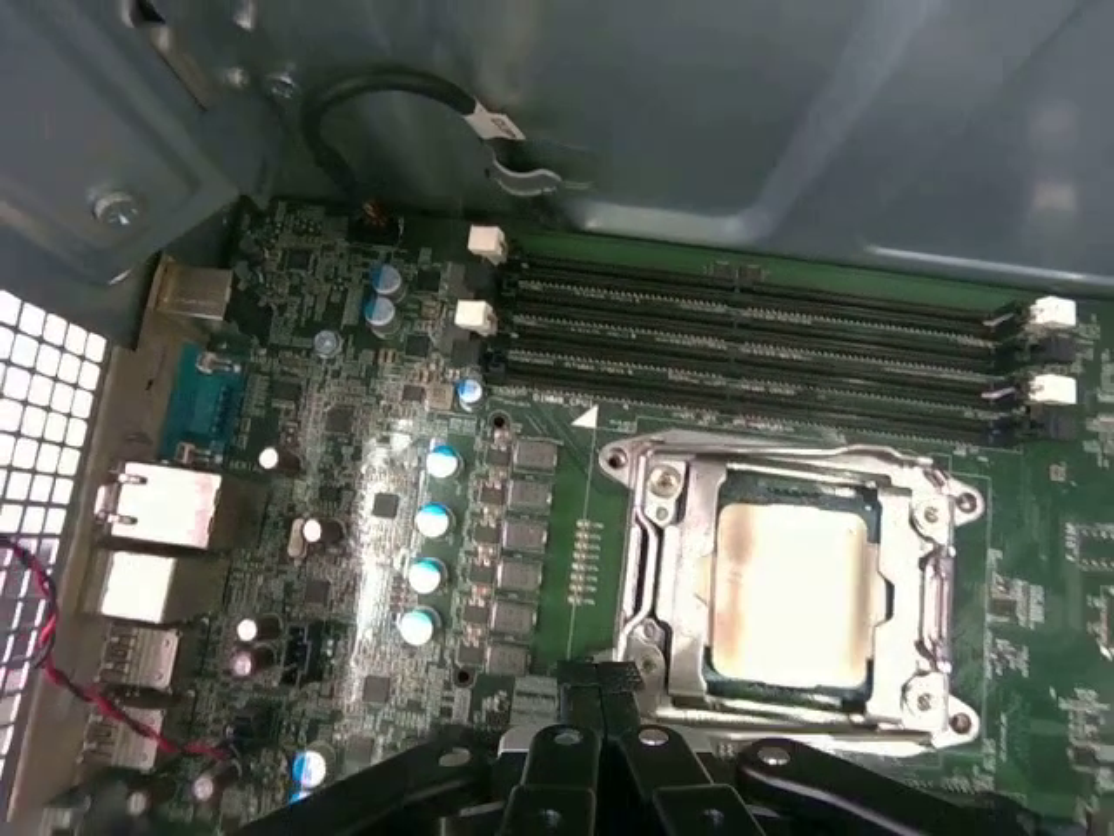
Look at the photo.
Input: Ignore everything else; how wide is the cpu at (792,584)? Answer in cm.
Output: Around 4 centimetres, I'd say.
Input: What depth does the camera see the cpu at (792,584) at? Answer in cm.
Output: Close to 17 centimetres.
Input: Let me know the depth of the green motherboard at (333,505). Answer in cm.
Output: 19 centimetres or so.
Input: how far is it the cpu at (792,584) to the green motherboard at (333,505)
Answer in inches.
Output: About 5 inches, straight-line.
